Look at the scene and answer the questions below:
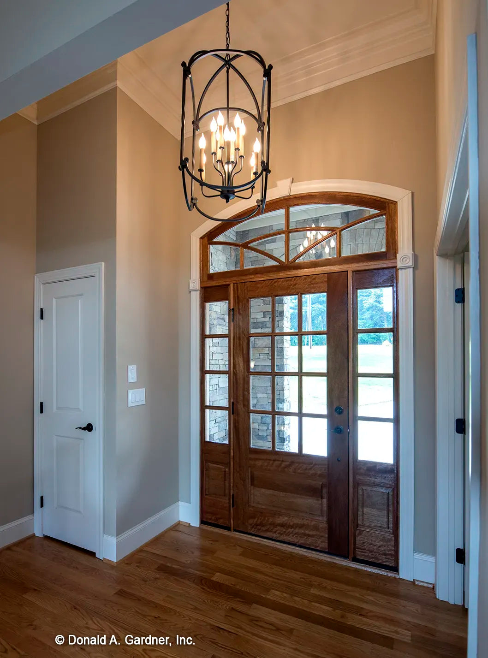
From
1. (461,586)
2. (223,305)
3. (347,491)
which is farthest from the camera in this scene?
(223,305)

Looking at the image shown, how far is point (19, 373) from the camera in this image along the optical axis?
3062 mm

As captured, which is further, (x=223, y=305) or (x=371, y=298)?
(x=223, y=305)

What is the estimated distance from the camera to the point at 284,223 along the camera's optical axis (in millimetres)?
3002

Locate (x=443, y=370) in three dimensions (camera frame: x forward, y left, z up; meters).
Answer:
(2.23, -1.19, -0.25)

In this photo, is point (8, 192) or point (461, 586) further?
point (8, 192)

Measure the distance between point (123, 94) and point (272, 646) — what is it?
374 cm

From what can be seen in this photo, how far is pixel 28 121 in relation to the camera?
321 centimetres

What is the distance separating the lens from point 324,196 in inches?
112

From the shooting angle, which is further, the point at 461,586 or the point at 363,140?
the point at 363,140

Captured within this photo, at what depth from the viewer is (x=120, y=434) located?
278 centimetres

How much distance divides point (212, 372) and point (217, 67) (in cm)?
247

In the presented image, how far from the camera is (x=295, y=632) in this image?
6.66 ft

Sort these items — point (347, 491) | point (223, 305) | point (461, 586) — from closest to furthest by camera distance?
point (461, 586), point (347, 491), point (223, 305)

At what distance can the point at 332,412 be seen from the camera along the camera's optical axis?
2.74 metres

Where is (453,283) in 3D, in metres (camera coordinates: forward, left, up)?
(2.20, -1.24, 0.27)

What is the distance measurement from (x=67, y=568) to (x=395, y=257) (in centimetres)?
316

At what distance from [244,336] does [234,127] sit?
158 cm

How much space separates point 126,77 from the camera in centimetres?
286

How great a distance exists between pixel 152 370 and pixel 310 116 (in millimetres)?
2373

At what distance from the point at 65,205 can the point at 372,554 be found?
3539 millimetres

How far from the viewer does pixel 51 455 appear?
3.09 m

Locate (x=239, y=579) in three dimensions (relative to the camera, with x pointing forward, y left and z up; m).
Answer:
(2.49, 0.03, -1.67)
